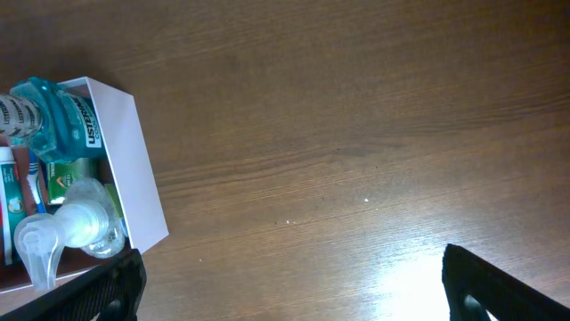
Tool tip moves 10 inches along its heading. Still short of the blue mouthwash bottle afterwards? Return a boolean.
false
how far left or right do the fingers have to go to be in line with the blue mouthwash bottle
left by 7.9 inches
